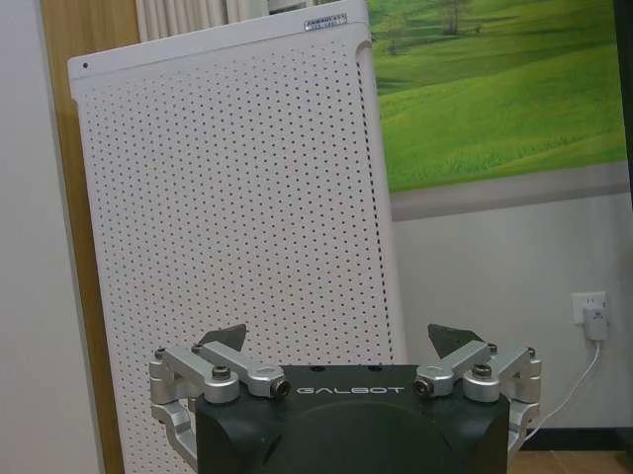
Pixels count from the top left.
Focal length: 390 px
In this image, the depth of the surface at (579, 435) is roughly 42.3in.
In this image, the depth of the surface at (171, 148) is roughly 27.1in.
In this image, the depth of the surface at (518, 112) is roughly 41.8in.
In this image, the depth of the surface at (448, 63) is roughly 42.8in.
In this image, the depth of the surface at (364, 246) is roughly 25.3in.
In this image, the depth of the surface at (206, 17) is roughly 41.2in.
